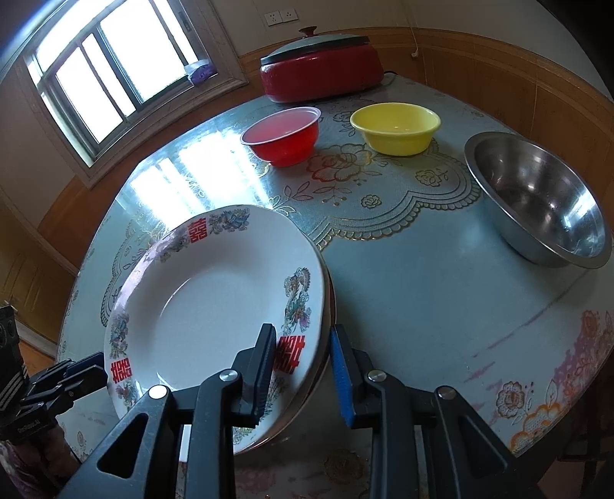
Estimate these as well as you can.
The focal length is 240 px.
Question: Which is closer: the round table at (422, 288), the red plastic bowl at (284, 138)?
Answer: The round table

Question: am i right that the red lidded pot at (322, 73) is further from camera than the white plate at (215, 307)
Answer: Yes

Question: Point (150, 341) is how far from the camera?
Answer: 17.4 centimetres

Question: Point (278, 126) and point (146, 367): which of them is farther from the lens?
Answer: Point (278, 126)

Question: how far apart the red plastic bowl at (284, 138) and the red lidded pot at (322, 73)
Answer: 31.0 centimetres

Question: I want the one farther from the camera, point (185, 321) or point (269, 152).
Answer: Point (269, 152)

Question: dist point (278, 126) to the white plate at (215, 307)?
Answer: 28.6 centimetres

